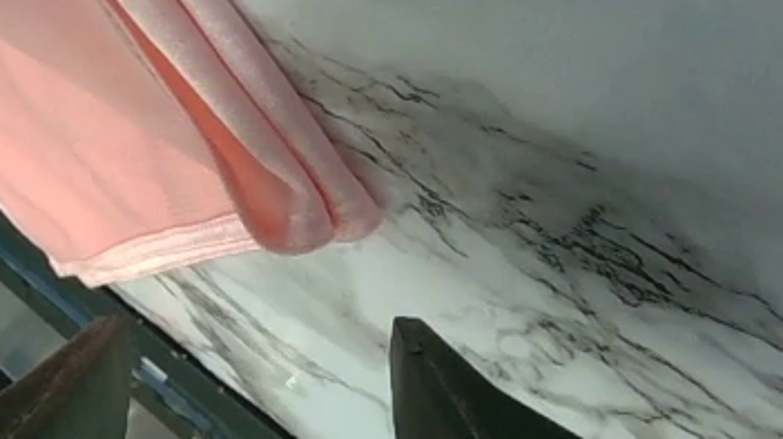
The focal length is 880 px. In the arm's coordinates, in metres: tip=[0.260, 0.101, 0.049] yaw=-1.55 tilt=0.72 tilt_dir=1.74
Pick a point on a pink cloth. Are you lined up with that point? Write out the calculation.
Pink cloth: pixel (121, 112)
Where the gripper would land, going straight down: (391, 201)
Gap right in the image ≈ -0.082 m
Gap up in the image ≈ -0.032 m, after correcting for the viewing angle (in raw pixels, the point is above the landing spot)
Image right, in the arm's axes = (cos(yaw), sin(yaw)) = (cos(-1.55), sin(-1.55)) = (0.021, -1.000)
Image up, in the arm's axes = (-sin(yaw), cos(yaw)) = (1.000, 0.021)
Move = gap right × image right + gap up × image up = -0.082 × (0.021, -1.000) + (-0.032) × (1.000, 0.021) = (-0.034, 0.081) m
Goal = tip + move = (0.260, 0.101) + (-0.034, 0.081) = (0.226, 0.182) m
Length of the move = √((-0.034)² + 0.081²) = 0.088 m
Lined up (within 0.02 m)? 0.088 ≥ 0.02, so no
